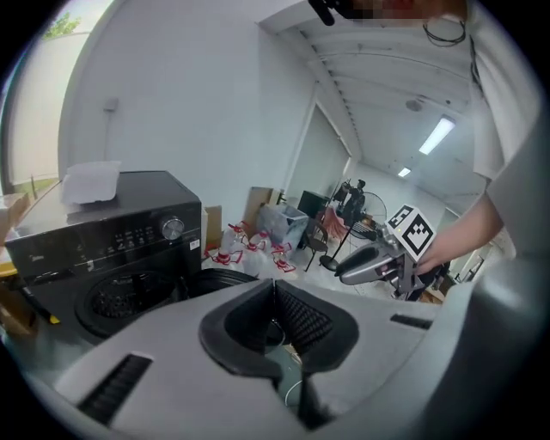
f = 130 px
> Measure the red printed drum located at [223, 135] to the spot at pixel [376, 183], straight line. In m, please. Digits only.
not in the image
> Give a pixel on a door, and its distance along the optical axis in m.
[216, 279], 0.34 metres
